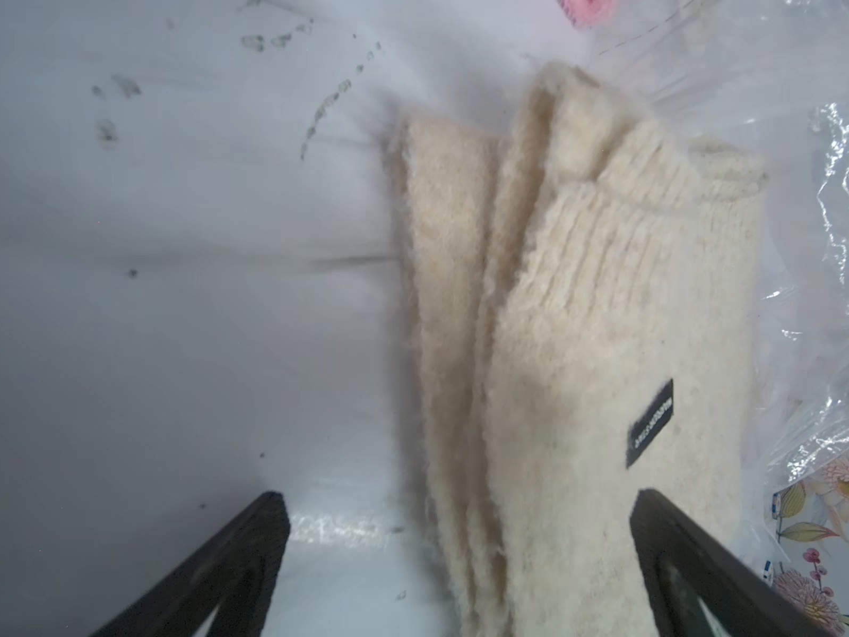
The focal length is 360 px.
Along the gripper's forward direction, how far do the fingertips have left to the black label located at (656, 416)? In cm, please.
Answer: 6.7cm.
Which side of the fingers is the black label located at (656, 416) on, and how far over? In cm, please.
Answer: 9.1cm to the right.
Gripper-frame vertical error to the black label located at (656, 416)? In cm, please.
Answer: 3.0cm down.
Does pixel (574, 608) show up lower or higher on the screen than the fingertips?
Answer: Lower.
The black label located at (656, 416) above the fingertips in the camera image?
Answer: Yes.
